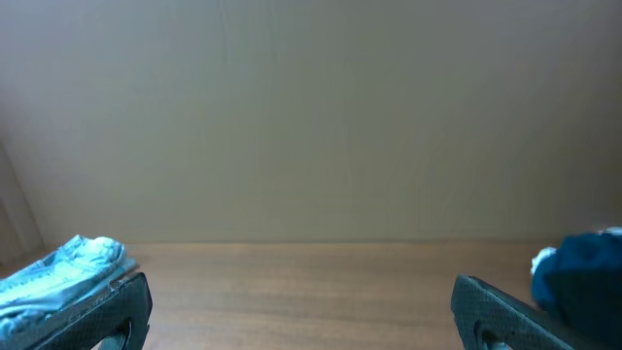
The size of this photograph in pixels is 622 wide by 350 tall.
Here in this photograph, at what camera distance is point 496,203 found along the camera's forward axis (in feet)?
1.877

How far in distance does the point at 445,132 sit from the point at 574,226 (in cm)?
28.2

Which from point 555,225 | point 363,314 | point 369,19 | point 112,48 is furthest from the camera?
point 112,48

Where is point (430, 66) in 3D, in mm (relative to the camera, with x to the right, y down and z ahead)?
(203, -179, 522)

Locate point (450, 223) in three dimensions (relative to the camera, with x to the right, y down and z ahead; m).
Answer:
(0.275, 0.094, 0.605)

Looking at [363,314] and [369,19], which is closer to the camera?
[363,314]

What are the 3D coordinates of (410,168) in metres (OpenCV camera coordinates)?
(0.192, -0.010, 0.589)

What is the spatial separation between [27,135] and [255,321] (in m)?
0.784

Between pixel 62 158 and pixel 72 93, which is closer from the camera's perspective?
pixel 72 93

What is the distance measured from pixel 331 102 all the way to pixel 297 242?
318mm

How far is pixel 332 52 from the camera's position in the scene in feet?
1.806

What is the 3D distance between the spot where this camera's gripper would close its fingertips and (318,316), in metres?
0.416

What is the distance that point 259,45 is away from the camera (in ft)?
1.895

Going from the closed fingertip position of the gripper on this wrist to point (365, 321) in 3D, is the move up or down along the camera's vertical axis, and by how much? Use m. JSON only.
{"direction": "down", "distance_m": 0.174}

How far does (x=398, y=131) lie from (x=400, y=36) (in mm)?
160

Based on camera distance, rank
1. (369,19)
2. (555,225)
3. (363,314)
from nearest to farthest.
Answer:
(363,314) < (369,19) < (555,225)

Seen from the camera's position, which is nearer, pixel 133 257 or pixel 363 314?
pixel 363 314

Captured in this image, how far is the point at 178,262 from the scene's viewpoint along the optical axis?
0.700 meters

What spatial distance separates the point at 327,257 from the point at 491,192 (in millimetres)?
329

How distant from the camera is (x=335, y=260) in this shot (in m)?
0.615

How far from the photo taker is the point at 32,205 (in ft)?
2.901

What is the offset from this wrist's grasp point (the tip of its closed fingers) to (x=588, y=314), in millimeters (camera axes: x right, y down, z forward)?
(326, 128, 269)

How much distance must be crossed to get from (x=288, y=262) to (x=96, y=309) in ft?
1.920

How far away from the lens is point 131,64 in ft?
2.155

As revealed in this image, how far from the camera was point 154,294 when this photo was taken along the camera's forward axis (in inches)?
23.20

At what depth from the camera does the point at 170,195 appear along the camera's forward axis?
75.0 cm

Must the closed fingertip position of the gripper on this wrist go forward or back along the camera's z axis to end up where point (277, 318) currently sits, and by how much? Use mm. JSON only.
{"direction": "forward", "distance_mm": 384}
